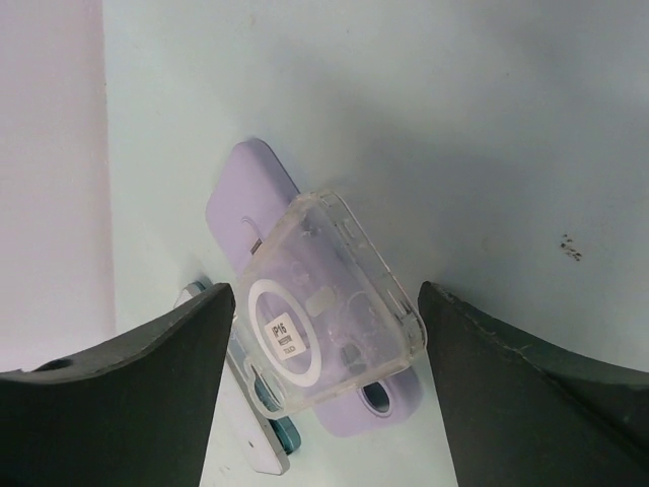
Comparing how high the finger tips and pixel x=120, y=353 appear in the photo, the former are higher.
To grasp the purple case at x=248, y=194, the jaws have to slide left.
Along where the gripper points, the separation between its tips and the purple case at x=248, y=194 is 0.063 meters.
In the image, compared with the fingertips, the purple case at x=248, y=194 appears higher.
